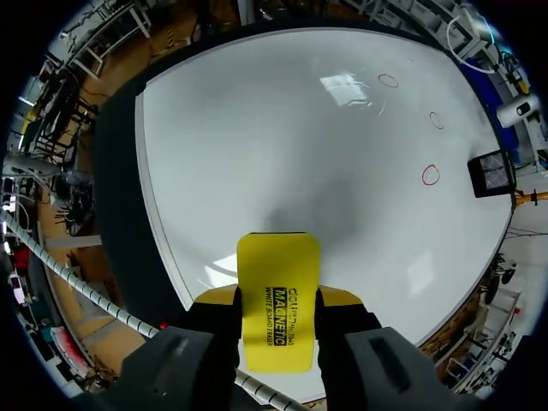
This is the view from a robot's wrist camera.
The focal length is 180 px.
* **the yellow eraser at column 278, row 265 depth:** 10 cm
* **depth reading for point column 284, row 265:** 10 cm
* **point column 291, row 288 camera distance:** 9 cm
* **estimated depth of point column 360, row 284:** 17 cm
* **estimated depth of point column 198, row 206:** 18 cm
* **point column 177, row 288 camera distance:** 17 cm
